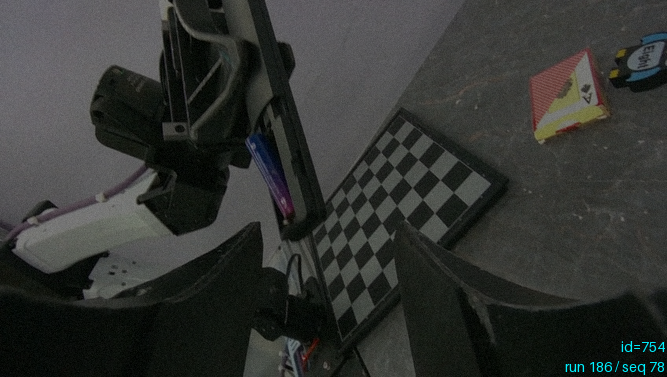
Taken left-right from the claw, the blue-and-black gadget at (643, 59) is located 295mm to the right.
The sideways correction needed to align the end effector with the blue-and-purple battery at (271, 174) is 24mm to the left.
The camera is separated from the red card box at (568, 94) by 361mm.
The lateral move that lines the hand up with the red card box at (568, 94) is 255mm to the right.
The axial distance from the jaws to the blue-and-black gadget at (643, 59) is 215mm.
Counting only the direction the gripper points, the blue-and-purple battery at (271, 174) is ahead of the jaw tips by 17mm.
